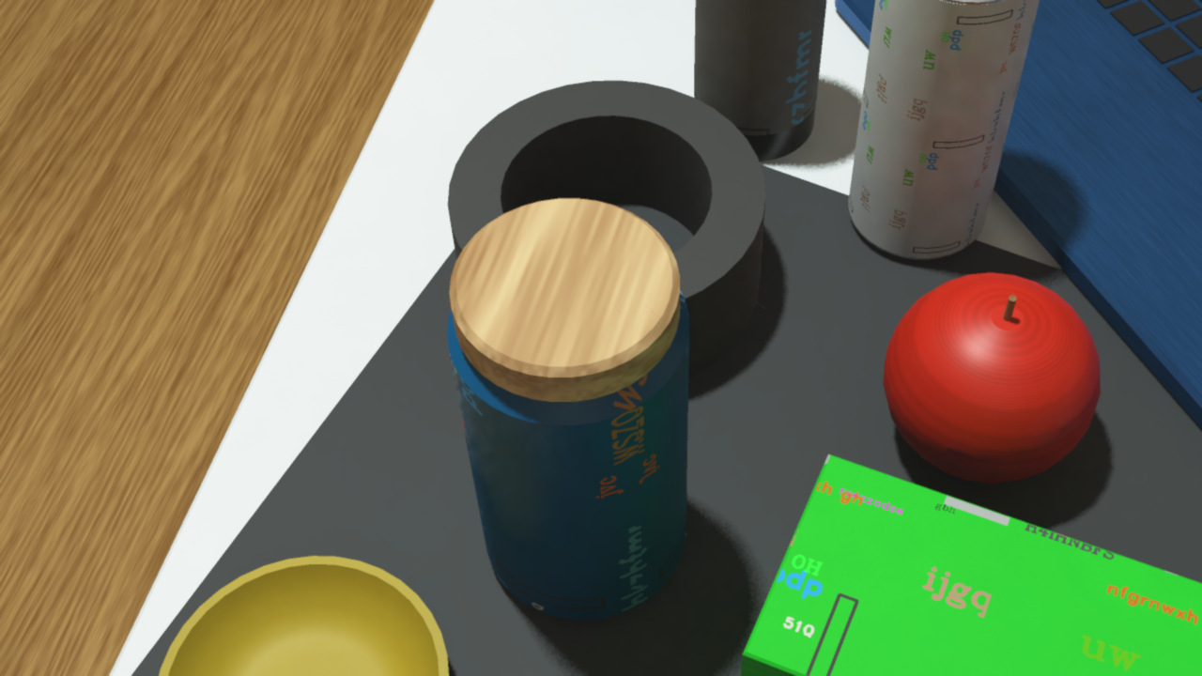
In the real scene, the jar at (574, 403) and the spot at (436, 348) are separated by 0.18 meters, point to point.
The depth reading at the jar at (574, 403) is 0.41 meters.
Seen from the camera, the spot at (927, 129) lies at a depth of 0.54 meters.
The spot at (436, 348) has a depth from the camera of 0.58 meters.
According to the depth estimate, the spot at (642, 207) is 0.62 meters from the camera.
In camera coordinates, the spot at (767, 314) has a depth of 0.58 meters.
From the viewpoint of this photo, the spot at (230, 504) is 0.54 meters away.
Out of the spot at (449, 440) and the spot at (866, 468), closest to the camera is the spot at (866, 468).
